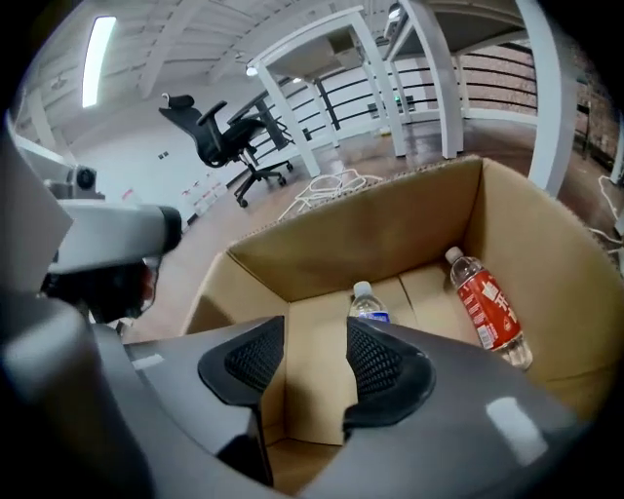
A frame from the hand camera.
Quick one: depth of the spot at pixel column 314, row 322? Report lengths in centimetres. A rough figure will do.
Looks like 28 centimetres.
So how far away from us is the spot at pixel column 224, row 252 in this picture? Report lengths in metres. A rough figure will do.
Roughly 0.21 metres.
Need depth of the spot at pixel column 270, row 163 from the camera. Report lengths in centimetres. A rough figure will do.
I'd estimate 200 centimetres.
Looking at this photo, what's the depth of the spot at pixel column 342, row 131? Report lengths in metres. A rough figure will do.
The depth is 1.42 metres.
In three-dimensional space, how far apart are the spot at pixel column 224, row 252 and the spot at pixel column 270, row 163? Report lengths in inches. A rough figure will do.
Around 89 inches, point to point.
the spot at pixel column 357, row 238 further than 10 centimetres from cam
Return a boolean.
true
